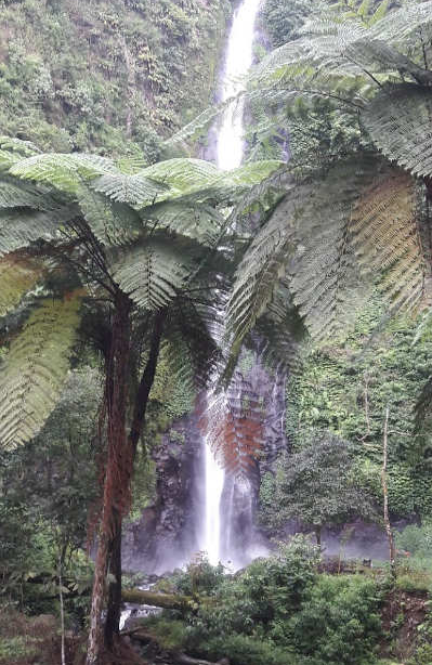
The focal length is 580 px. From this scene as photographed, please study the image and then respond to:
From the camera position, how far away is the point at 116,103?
18.6 metres

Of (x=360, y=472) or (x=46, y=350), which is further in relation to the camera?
(x=360, y=472)

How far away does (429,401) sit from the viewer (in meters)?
3.72

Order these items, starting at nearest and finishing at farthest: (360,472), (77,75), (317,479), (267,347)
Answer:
(267,347) → (317,479) → (360,472) → (77,75)

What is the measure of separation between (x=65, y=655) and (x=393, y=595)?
4.63m

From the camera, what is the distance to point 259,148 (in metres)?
3.75

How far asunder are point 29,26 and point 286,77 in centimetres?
1754

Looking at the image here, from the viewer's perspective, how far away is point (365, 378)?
11601 millimetres

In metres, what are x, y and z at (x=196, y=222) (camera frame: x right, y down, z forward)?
(-0.09, -0.52, 2.79)

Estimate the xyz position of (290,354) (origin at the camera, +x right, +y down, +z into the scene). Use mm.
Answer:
(441, 133, 3396)

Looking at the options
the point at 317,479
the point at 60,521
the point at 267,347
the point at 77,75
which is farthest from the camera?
the point at 77,75

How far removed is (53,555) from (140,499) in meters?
1.28

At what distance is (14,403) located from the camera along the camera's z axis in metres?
2.57

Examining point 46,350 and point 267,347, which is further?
point 267,347

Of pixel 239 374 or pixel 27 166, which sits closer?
pixel 27 166

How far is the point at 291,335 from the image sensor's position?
11.3 ft

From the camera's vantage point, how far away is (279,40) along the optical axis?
21873mm

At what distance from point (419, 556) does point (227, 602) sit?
513 centimetres

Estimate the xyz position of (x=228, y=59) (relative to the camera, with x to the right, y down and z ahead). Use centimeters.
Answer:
(49, -991, 2181)

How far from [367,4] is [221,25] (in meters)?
22.9

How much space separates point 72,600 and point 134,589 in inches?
50.6

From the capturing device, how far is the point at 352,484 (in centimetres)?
941

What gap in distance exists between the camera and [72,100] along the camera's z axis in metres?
17.0
